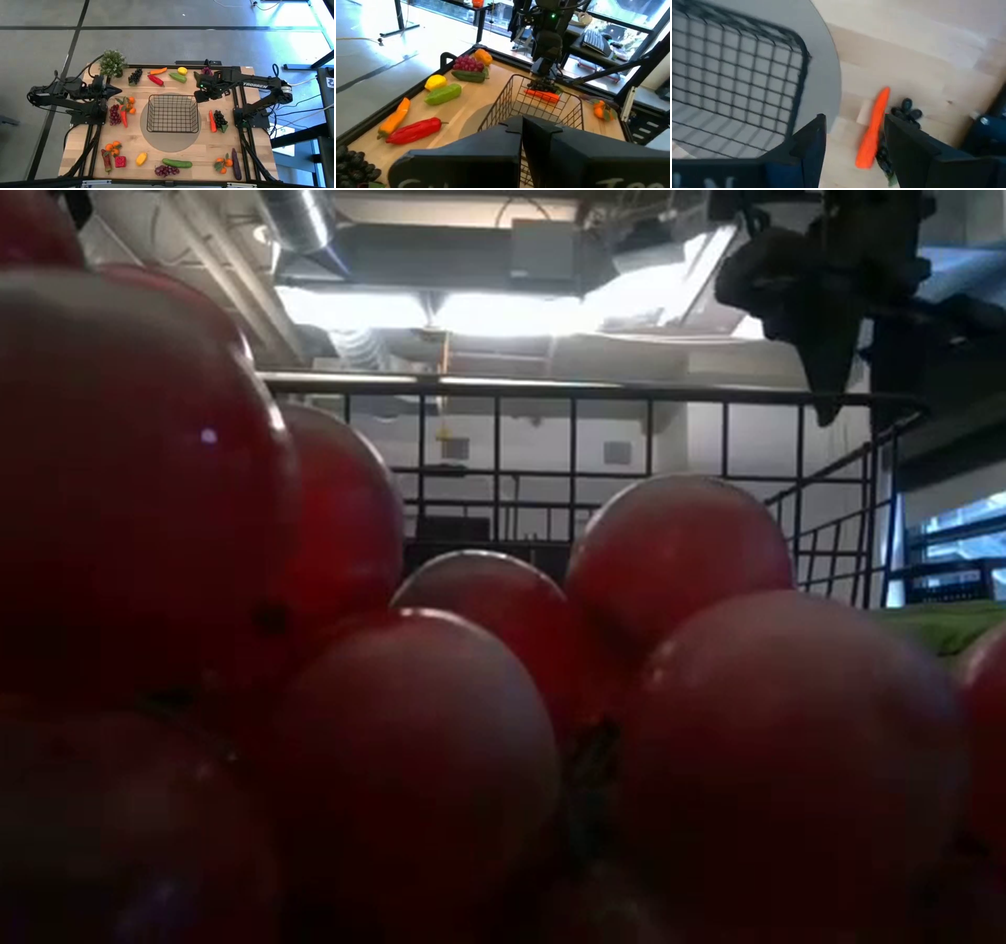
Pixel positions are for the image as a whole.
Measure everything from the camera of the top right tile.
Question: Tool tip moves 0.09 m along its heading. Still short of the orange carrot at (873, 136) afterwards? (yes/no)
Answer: Yes

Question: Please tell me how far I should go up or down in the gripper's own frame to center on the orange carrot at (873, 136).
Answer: Down by 0.105 m

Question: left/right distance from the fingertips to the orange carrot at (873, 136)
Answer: Right by 0.044 m

